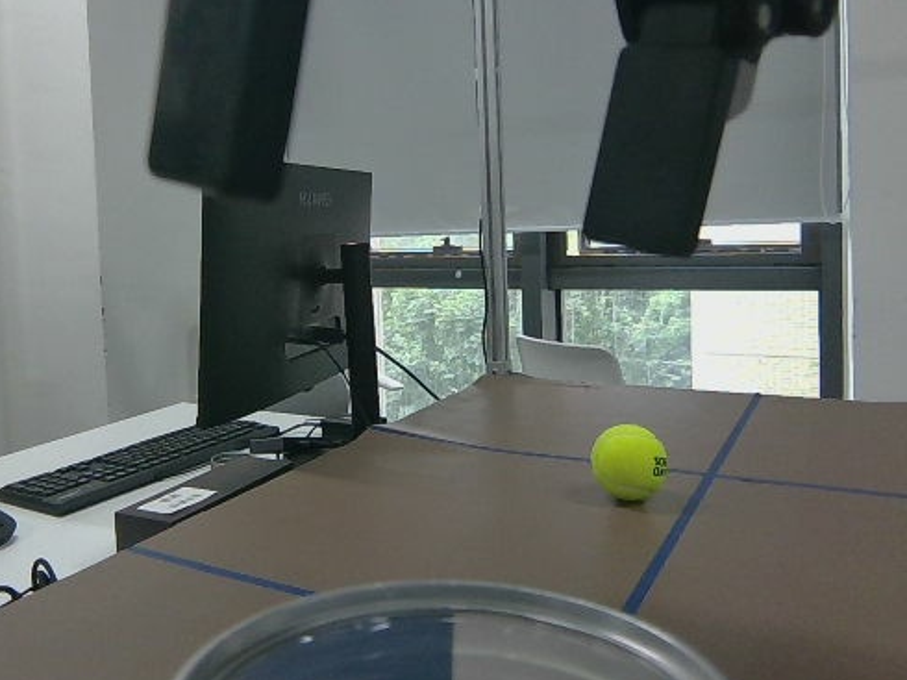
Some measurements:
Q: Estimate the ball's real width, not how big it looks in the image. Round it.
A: Roughly 7 cm.
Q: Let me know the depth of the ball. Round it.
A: About 77 cm from the camera.
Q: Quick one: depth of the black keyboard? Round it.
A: Estimated at 115 cm.
